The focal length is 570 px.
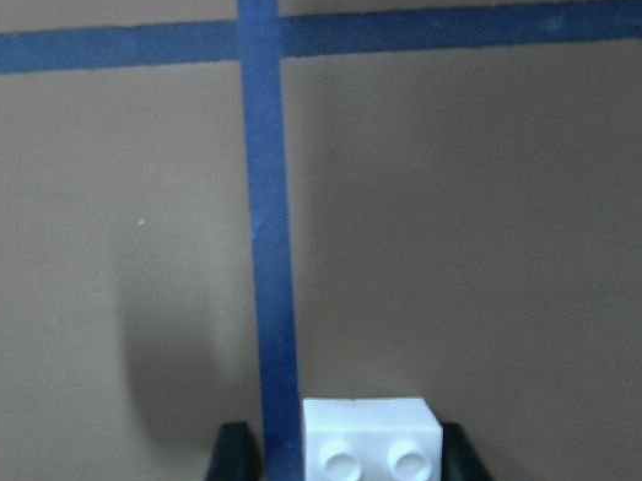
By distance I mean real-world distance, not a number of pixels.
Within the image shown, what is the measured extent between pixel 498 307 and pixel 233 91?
0.297 feet

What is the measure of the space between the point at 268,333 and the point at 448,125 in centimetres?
7.2

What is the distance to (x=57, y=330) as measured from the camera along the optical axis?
15.1 cm

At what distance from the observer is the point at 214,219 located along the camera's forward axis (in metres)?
0.150

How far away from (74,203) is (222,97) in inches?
1.89

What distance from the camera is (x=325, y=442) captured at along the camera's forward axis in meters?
0.134

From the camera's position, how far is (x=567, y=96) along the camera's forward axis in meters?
0.150

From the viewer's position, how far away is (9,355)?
151mm

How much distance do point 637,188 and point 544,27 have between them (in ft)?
0.160

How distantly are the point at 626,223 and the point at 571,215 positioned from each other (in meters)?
0.015

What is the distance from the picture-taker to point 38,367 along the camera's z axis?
5.97 inches

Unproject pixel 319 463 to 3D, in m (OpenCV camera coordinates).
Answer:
(0.000, 0.052, 0.134)

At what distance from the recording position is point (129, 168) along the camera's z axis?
0.148m

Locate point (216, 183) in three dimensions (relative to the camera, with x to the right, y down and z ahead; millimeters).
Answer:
(-27, -15, 149)

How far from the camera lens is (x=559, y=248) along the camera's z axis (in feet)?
0.504

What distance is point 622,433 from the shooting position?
15.9cm

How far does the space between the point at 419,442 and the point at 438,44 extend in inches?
3.89

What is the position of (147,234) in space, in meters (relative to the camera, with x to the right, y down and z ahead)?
(-0.046, -0.001, 0.150)
